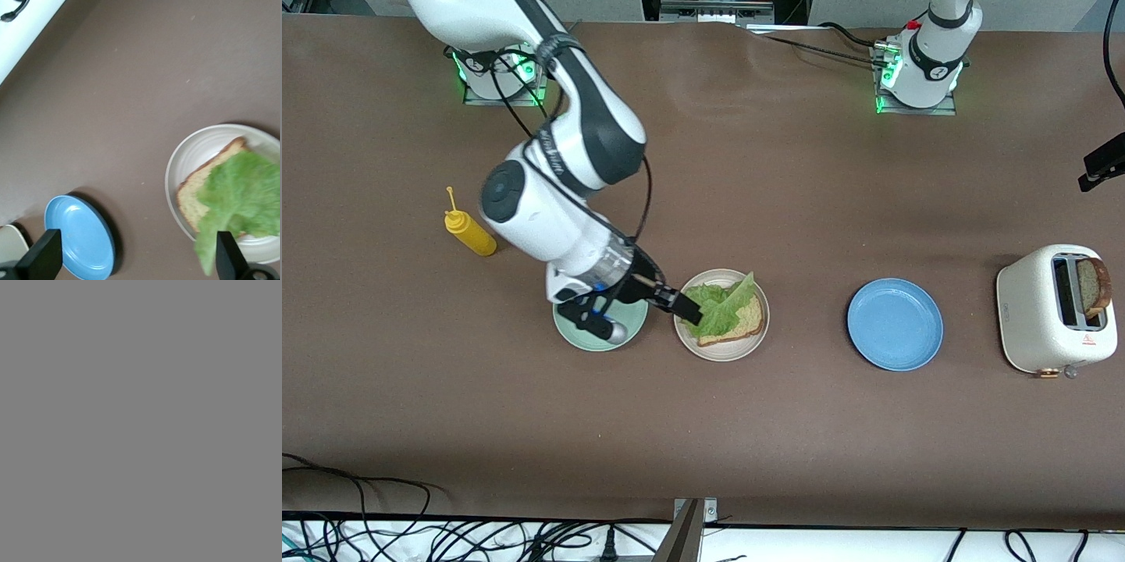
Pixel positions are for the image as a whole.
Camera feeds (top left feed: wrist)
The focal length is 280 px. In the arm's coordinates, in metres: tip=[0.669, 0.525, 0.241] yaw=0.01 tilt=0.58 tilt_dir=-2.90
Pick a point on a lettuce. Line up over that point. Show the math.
Lettuce: at (251, 194)
Going straight down, the gripper lands at: (240, 152)
Offset right in the image ≈ 0.017 m
Offset up in the image ≈ -0.049 m
Image right, in the arm's axes = (cos(yaw), sin(yaw)) = (cos(0.01), sin(0.01)) = (1.000, 0.010)
Image up, in the arm's axes = (-sin(yaw), cos(yaw)) = (-0.010, 1.000)
Move = offset right × image right + offset up × image up = 0.017 × (1.000, 0.010) + (-0.049) × (-0.010, 1.000) = (0.017, -0.049) m
Goal = tip + move = (0.669, 0.525) + (0.017, -0.049) = (0.686, 0.476) m
Length of the move = √(0.017² + (-0.049)²) = 0.052 m
Lined up already (within 0.02 m)? 0.052 ≥ 0.02, so no
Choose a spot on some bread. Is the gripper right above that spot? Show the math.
Bread: at (192, 200)
Going straight down, the gripper lands at: (240, 152)
Offset right in the image ≈ -0.069 m
Offset up in the image ≈ -0.085 m
Image right, in the arm's axes = (cos(yaw), sin(yaw)) = (cos(0.01), sin(0.01)) = (1.000, 0.010)
Image up, in the arm's axes = (-sin(yaw), cos(yaw)) = (-0.010, 1.000)
Move = offset right × image right + offset up × image up = -0.069 × (1.000, 0.010) + (-0.085) × (-0.010, 1.000) = (-0.068, -0.086) m
Goal = tip + move = (0.669, 0.525) + (-0.068, -0.086) = (0.601, 0.439) m
Length of the move = √((-0.068)² + (-0.086)²) = 0.110 m
Lined up (within 0.02 m)? 0.110 ≥ 0.02, so no
